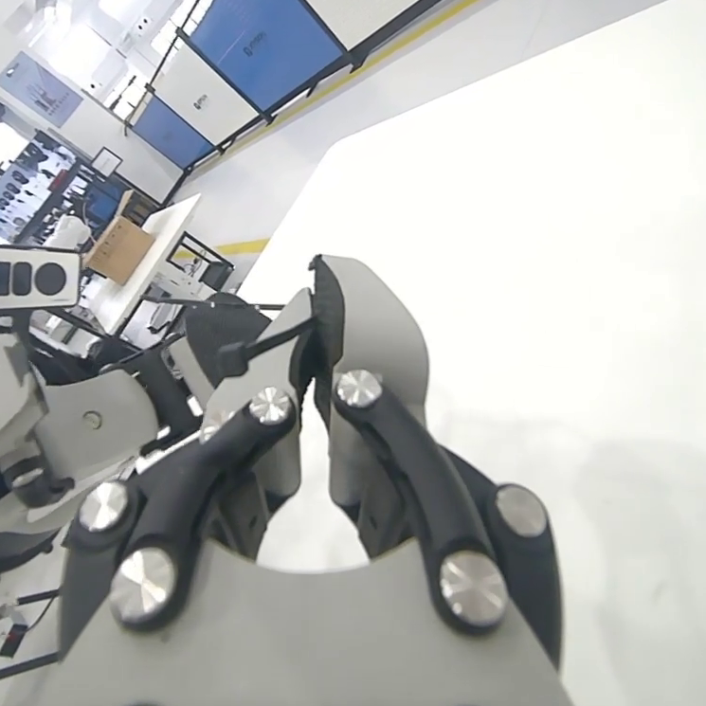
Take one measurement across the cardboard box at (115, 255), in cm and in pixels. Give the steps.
Real size: about 22.5 cm
Endpoints: (103, 274), (136, 225)
Apparent size = sqrt((136 - 103)^2 + (274 - 225)^2) = 59 px
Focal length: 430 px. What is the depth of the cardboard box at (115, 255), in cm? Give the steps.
Distance = focal length * real size / apparent size = 430 * 22.5 / 59 = 164.0 cm
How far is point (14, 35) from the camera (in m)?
4.340
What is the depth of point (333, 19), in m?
2.723
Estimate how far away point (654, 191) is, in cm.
25.9
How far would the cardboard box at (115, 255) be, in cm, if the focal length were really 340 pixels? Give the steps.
Distance = focal length * real size / apparent size = 340 * 22.5 / 59 = 129.7 cm
